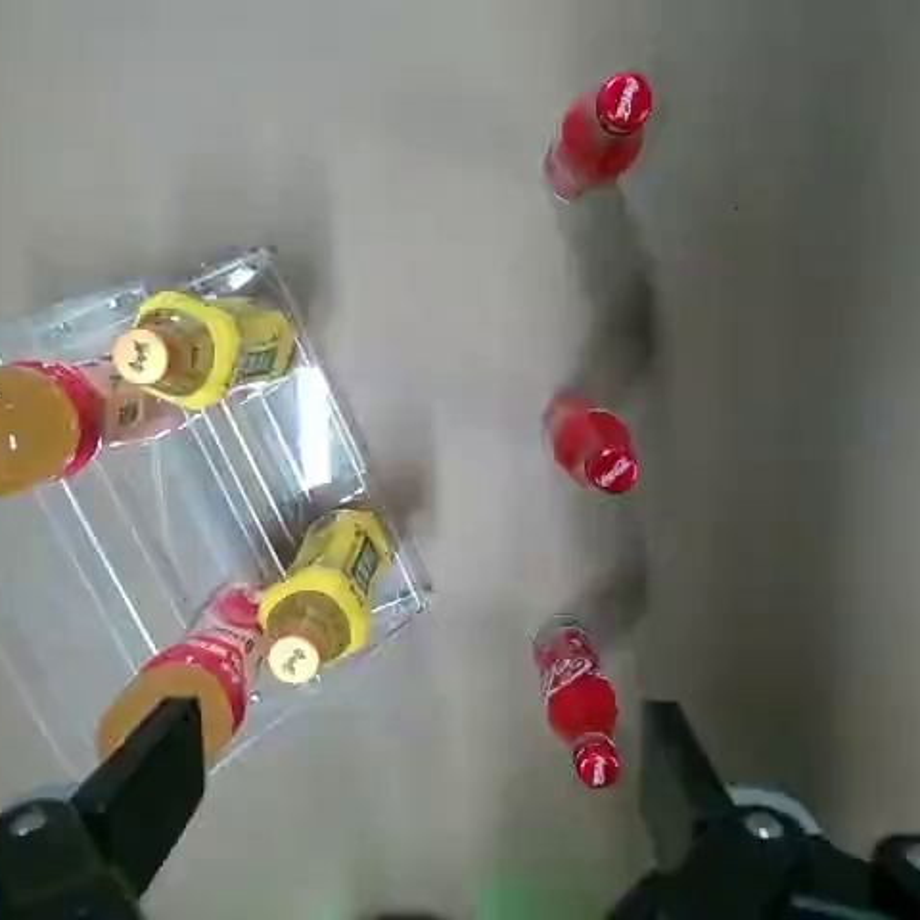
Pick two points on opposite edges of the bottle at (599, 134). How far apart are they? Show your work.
Physical span ≈ 4.9 cm
Edges: (564, 117), (638, 154)
Apparent span = √((638 − 564)² + (154 − 117)²) = 83 px
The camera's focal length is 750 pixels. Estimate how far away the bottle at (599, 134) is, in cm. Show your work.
Distance = focal length × physical span / apparent span = 750 × 4.9 / 83 = 44.3 cm
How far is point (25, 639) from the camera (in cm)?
65.0
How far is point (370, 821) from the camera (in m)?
0.683
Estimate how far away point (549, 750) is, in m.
0.666
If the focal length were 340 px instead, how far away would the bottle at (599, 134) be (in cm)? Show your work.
Distance = focal length × physical span / apparent span = 340 × 4.9 / 83 = 20.1 cm
